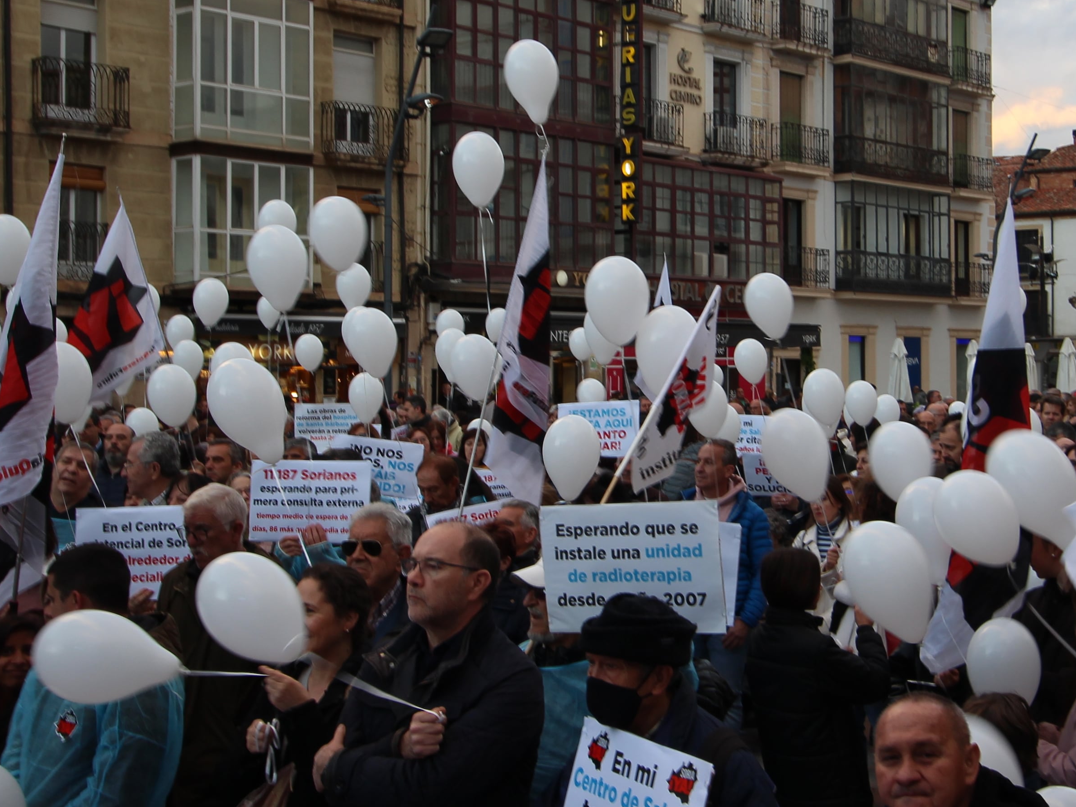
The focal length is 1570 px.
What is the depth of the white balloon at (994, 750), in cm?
371.1
